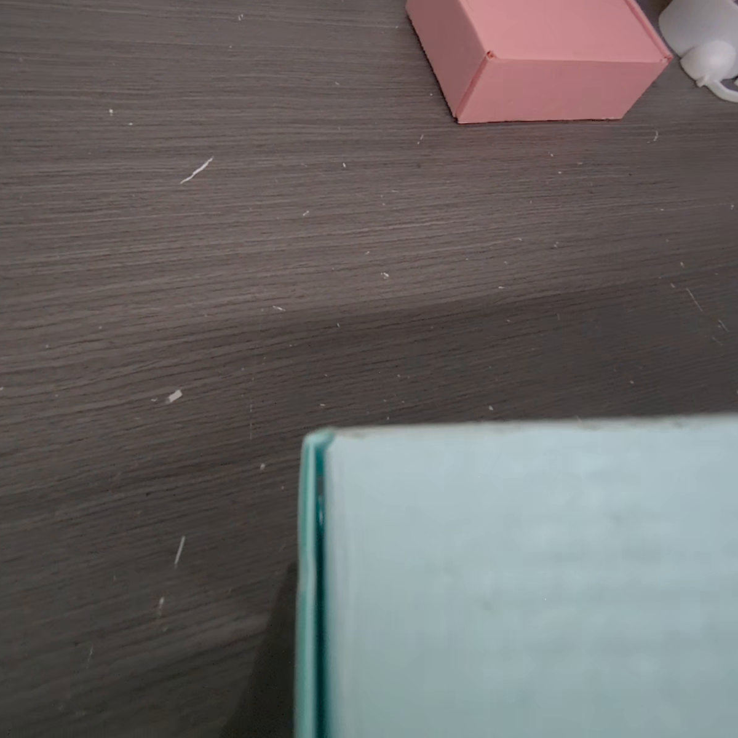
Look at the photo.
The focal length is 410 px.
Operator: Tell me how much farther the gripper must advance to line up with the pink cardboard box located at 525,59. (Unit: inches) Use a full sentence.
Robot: The gripper's remaining advance to be level with the pink cardboard box located at 525,59 is 9.1 in.
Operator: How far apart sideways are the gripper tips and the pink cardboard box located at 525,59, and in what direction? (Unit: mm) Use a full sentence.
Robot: The lateral shift required before the jaws line up with the pink cardboard box located at 525,59 is 125 mm to the right.
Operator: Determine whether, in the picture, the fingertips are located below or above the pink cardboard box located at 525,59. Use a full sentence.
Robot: In the picture, the fingertips are below the pink cardboard box located at 525,59.
